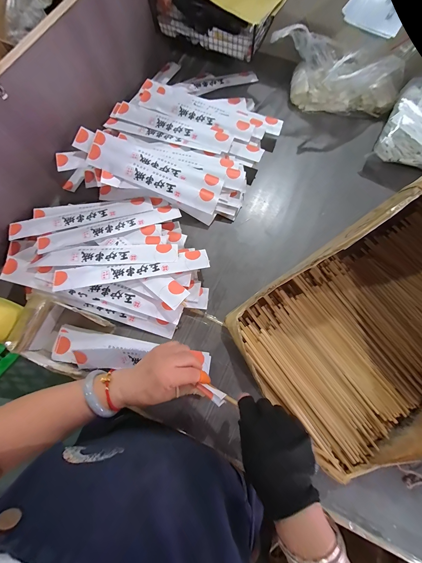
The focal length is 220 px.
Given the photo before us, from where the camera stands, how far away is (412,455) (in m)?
0.321

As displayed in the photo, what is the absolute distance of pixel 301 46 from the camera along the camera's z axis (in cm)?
51.3

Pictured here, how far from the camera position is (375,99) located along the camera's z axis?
22.07 inches

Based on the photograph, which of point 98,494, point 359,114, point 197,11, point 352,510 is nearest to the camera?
point 98,494

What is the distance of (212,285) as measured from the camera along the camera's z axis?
1.519 ft

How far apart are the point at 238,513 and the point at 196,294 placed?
31.1 centimetres

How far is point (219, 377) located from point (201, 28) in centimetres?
78.5

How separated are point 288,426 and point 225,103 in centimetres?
67.5

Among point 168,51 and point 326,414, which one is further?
point 168,51

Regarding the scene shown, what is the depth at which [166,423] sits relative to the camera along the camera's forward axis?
0.384 metres

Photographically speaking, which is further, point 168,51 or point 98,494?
point 168,51

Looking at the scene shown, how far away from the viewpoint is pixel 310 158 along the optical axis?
1.796ft

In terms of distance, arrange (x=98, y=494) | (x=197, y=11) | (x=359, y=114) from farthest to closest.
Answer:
1. (x=359, y=114)
2. (x=197, y=11)
3. (x=98, y=494)

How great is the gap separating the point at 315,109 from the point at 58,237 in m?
0.692

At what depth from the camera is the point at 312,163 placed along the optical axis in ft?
1.784

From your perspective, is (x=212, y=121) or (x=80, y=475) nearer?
(x=80, y=475)

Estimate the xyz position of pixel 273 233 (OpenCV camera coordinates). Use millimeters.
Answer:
(137, -105, 493)

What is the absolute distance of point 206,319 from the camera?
0.442 metres

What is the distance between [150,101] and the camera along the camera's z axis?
1.732 feet

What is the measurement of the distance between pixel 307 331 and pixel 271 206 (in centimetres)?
29.2

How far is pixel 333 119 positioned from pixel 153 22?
1.689 feet

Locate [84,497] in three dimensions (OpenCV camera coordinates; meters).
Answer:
(-0.111, 0.188, 0.195)

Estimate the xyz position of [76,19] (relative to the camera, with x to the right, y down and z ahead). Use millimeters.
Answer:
(-240, -469, 398)
